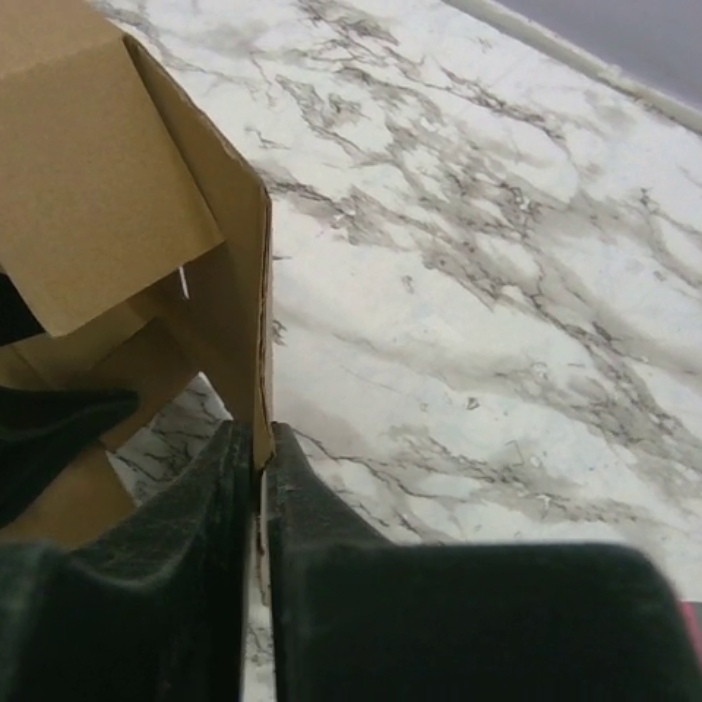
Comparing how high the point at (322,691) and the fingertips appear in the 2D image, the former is lower.
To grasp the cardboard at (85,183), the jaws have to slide left.
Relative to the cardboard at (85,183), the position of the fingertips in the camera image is lower.
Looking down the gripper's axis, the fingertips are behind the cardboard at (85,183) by 5.2 cm.
